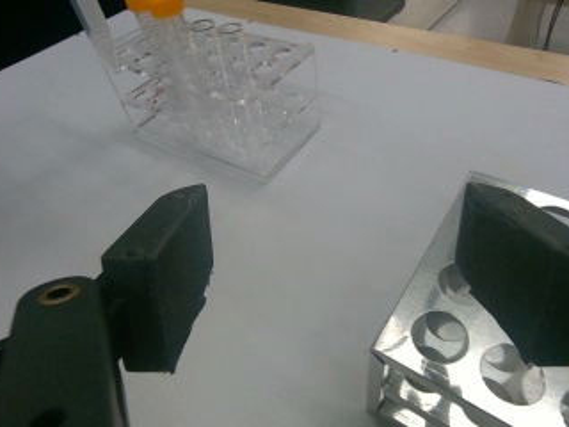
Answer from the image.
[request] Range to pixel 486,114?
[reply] 317 mm.
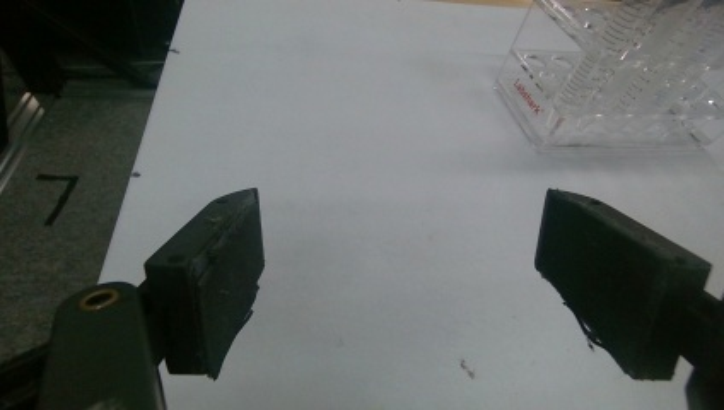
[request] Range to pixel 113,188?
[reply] 947 mm.
